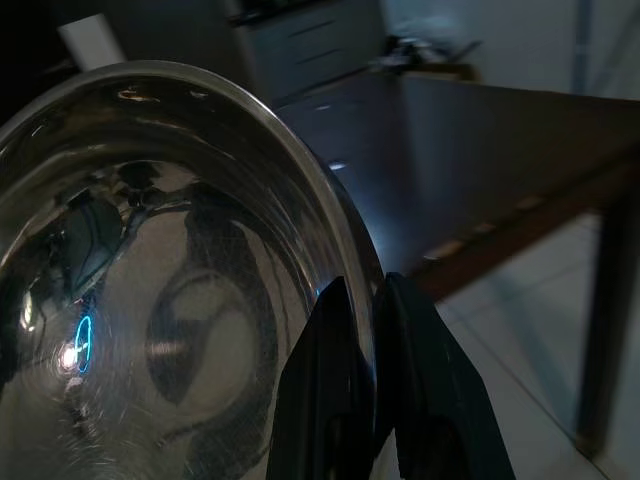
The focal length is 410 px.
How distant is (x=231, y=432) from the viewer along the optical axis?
12.1cm

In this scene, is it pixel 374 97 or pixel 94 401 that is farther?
pixel 374 97

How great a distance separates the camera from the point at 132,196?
145 millimetres

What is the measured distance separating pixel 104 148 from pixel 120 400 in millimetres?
85

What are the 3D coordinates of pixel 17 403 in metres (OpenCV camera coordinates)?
(-0.107, 0.060, 0.145)

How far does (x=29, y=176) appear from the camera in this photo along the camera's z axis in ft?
0.486

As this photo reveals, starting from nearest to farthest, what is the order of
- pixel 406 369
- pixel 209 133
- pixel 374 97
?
pixel 406 369, pixel 209 133, pixel 374 97

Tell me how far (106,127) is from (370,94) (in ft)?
2.528

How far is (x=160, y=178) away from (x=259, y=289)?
53mm

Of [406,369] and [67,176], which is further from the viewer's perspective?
[67,176]

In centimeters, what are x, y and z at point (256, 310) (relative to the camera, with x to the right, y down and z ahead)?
(-1.9, 2.3, 12.7)

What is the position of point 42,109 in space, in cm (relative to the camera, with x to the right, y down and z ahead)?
(-8.4, -3.8, 12.3)

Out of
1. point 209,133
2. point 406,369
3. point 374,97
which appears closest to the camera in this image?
point 406,369

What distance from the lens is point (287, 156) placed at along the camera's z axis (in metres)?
0.095

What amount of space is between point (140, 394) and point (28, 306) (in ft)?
0.181

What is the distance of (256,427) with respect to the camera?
0.384 ft

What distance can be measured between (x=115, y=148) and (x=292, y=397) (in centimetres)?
10.8

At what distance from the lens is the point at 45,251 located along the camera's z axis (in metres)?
0.152

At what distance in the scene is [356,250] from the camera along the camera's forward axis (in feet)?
0.279

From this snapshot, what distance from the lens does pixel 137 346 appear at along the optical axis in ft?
0.465

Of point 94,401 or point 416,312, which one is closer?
point 416,312

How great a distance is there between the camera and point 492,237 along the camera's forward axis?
347 millimetres

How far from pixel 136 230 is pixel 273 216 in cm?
6.0
